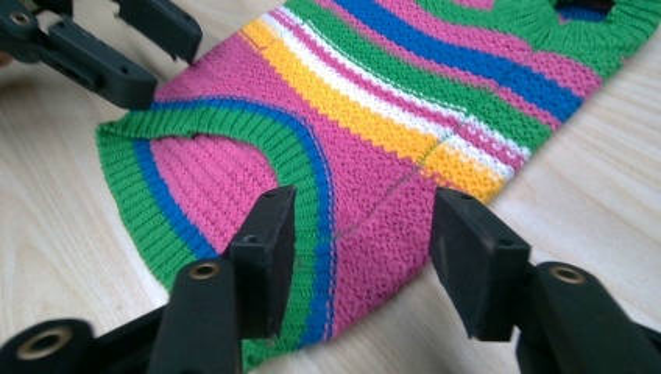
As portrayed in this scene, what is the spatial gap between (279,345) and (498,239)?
6.9 centimetres

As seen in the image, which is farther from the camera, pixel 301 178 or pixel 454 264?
pixel 301 178

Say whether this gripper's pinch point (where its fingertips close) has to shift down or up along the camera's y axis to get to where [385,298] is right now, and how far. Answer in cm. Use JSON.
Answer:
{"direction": "down", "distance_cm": 3.1}

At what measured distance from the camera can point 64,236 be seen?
0.514 feet

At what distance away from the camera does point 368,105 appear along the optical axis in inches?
6.03

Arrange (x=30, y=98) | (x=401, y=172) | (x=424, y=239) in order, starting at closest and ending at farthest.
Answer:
(x=424, y=239), (x=401, y=172), (x=30, y=98)

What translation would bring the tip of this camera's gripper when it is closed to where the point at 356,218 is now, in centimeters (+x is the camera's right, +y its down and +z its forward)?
(0.1, 0.5, 1.4)

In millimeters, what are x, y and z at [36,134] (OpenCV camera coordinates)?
(-172, -30, 197)

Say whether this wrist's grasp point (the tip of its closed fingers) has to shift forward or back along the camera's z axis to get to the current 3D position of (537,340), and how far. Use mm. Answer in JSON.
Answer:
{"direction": "back", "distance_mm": 51}

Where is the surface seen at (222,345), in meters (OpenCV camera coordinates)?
(-0.016, 0.023, 0.049)

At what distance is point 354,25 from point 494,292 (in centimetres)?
15.4

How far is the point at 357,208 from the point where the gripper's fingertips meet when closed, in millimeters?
17

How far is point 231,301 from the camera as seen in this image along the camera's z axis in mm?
57

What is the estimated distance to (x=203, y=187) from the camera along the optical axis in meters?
0.149

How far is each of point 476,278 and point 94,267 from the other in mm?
152

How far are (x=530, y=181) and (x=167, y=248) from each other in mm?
145

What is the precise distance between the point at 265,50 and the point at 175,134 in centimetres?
6.6

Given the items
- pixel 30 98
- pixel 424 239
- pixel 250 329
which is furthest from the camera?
pixel 30 98

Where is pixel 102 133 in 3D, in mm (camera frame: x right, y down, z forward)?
(-116, -27, 171)

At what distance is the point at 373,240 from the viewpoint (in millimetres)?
122

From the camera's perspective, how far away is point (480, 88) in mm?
146

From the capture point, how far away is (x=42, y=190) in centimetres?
17.4

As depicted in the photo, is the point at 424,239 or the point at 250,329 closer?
the point at 250,329

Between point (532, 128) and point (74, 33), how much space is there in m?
0.187

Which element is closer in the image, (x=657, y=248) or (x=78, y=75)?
(x=657, y=248)

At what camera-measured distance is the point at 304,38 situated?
18.1cm

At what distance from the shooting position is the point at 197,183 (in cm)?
15.2
